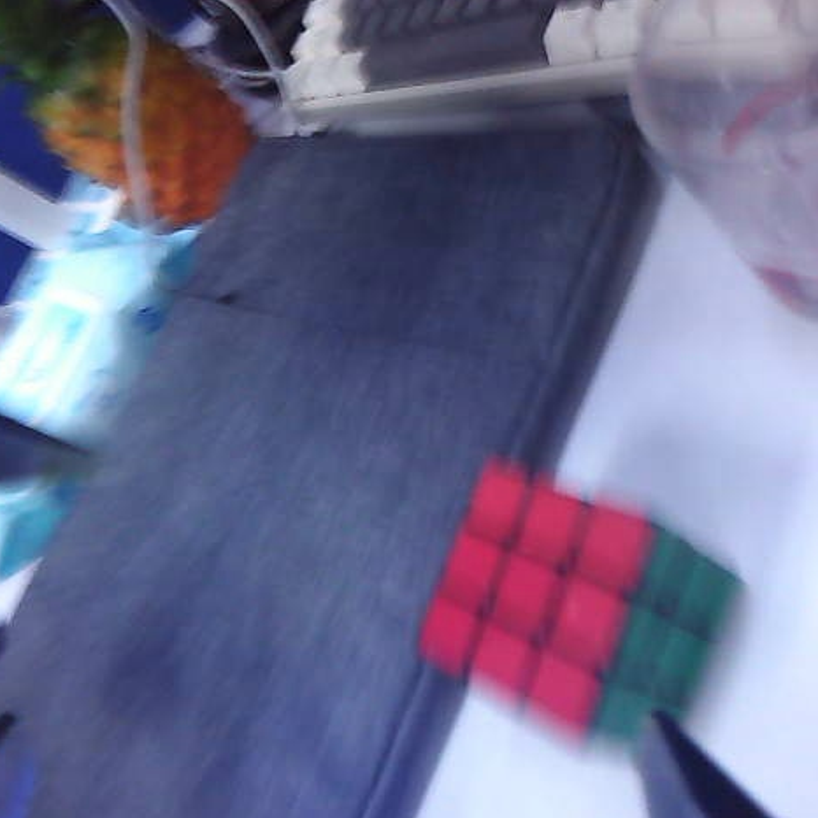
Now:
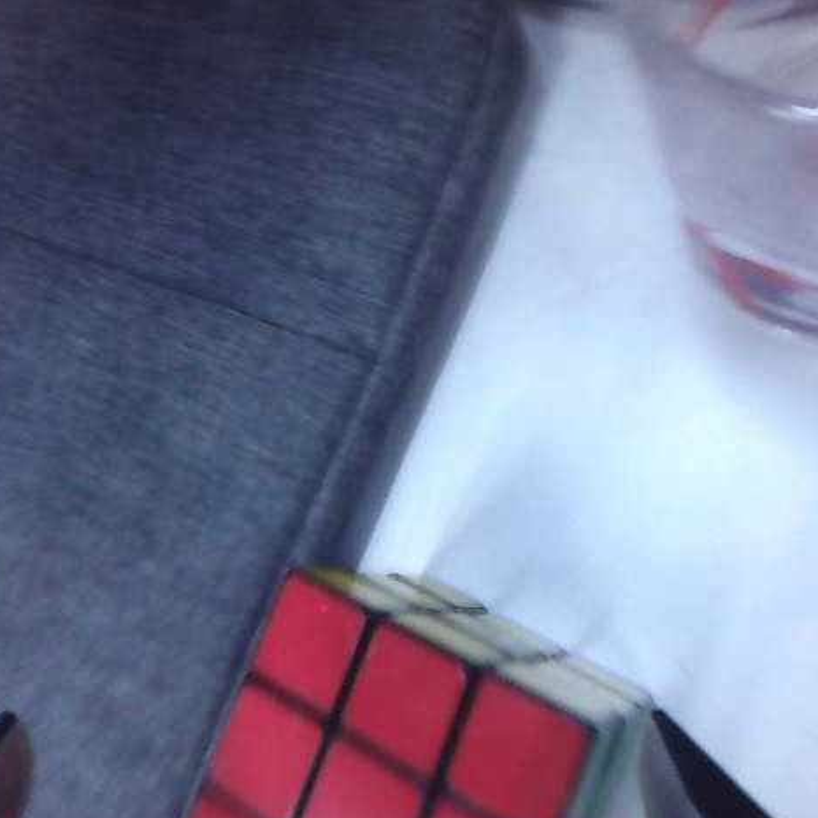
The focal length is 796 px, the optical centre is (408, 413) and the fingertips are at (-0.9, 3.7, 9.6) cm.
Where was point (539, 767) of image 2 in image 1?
[626, 552]
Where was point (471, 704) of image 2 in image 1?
[587, 525]
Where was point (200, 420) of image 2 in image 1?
[435, 419]
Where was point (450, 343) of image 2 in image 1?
[602, 361]
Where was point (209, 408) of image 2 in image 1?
[441, 411]
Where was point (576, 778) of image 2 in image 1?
[650, 555]
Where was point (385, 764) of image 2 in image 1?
[537, 563]
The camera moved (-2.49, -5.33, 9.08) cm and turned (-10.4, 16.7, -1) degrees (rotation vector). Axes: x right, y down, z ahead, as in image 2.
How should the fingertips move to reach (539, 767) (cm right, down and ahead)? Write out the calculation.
In image 1: (626, 552)
Lens distortion: small
Corrected for the turn = (626, 552) rotated by (10.4, -16.7, 1) degrees = (386, 405)
Disparity in y = 405 - 767 = -362 px
Pixels from centre = 405 - 413 = -8 px
Depth = (focal length * move down - pixels from centre * move ahead) / disparity = (796 * (-5.33) - (-8) * 9.08) / (-362) = (-4242.68 - (-72.64)) / (-362) = -4170.04 / (-362) = 11.5 cm
Right of the camera = (x - centre x) * depth / focal length = (539 - 408) * 11.5 / 796 = 1.9 cm
Down from the camera = (y - centre y) * depth / focal length = (767 - 413) * 11.5 / 796 = 5.1 cm
From the fingertips = (right, down, depth) - fingertips = (1.9, 5.1, 11.5) - (-0.9, 3.7, 9.6) = (2.8, 1.4, 1.9) cm
Would closing now pinch that exact spot? no
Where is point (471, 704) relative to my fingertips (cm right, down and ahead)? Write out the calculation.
In image 1: (587, 525)
Lens distortion: small
Corrected for the turn = (587, 525) rotated by (10.4, -16.7, 1) degrees = (350, 379)
Disparity in y = 379 - 704 = -325 px
Pixels from centre = 379 - 413 = -34 px
Depth = (focal length * move down - pixels from centre * move ahead) / disparity = (796 * (-5.33) - (-34) * 9.08) / (-325) = (-4242.68 - (-308.72)) / (-325) = -3933.96 / (-325) = 12.1 cm
Right of the camera = (x - centre x) * depth / focal length = (471 - 408) * 12.1 / 796 = 1.0 cm
Down from the camera = (y - centre y) * depth / focal length = (704 - 413) * 12.1 / 796 = 4.4 cm
From the fingertips = (right, down, depth) - fingertips = (1.0, 4.4, 12.1) - (-0.9, 3.7, 9.6) = (1.9, 0.7, 2.5) cm
Would closing now pinch that exact spot? no
